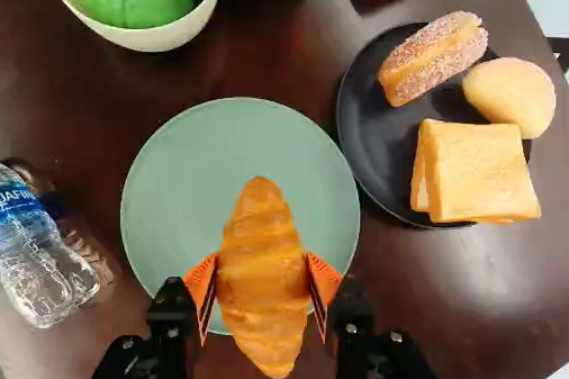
(1) Of the two, the smooth bun and the glossy golden-brown croissant, which one is farther back?
Solution: smooth bun
(2) Of the cream bowl and the black plate, which lies nearer to the camera?
Solution: cream bowl
(3) Edge to edge, how wide is the sugar-crusted split doughnut? Measure in centimetres.
Solution: 5.9
(4) How long is the smooth bun in reality? Measure in centimetres.
Solution: 10.4
(5) wondering how long the sugar-crusted split doughnut is
Measure in centimetres.
Solution: 12.2
(6) Compute the depth of the sugar-crusted split doughnut in camera coordinates. Measure in centimetres.
Solution: 27.6
